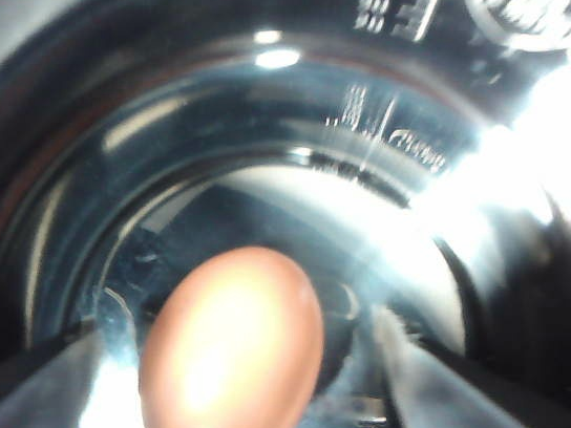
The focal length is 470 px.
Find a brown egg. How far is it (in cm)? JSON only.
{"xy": [230, 367], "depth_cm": 10.1}
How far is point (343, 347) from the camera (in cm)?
15.9
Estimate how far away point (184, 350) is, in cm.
10.5
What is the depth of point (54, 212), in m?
0.148
